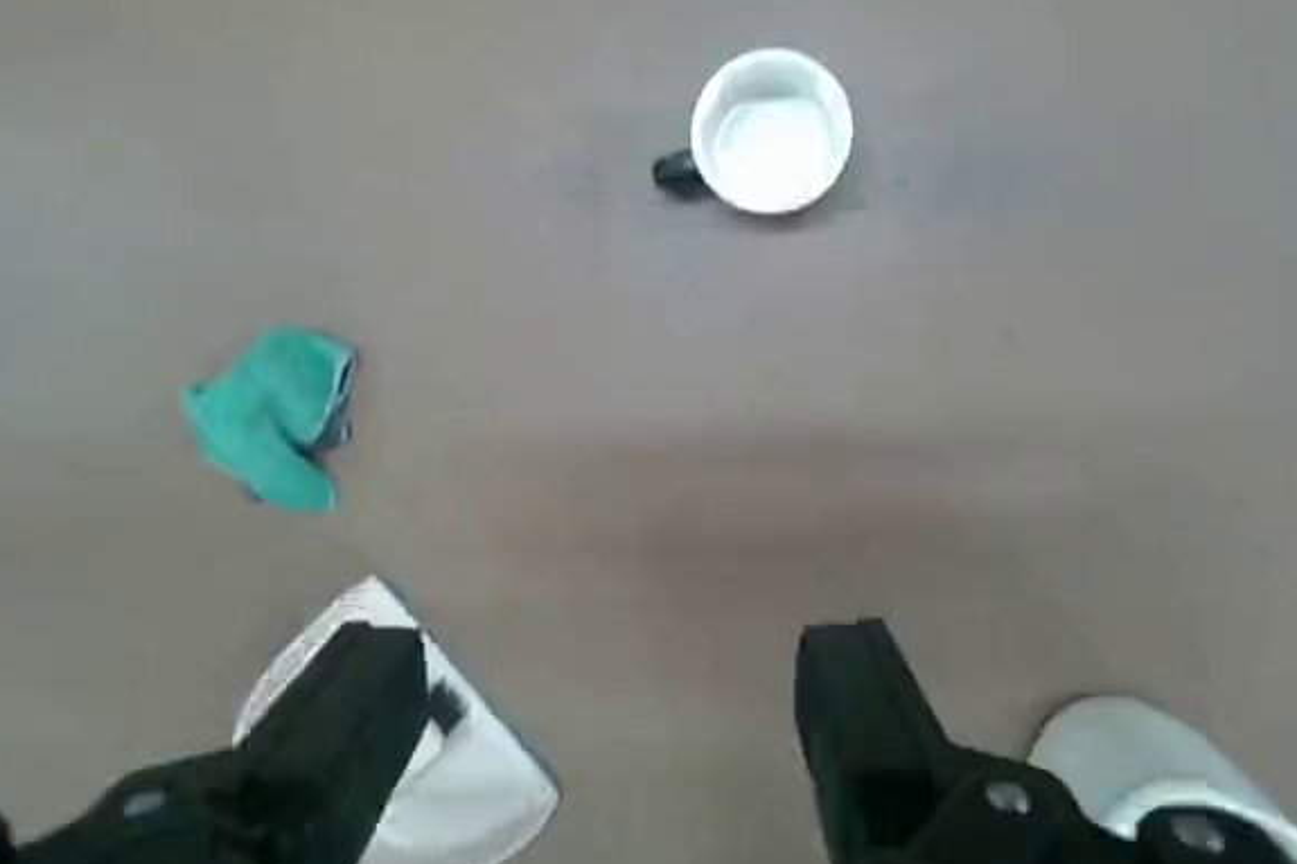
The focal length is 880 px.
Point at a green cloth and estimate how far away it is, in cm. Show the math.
Position in the image: (274, 413)
Opposite edges: (256, 496), (276, 331)
Size in the image = √((276 - 256)² + (496 - 331)²) = 166 px
True size ≈ 12.1 cm
Distance = focal length × true size / size in the image = 880 × 12.1 / 166 = 64.1 cm
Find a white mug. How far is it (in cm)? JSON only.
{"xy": [772, 136], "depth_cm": 58.3}
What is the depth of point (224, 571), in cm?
67.6
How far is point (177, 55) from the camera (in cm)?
63.1
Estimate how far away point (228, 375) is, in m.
0.621
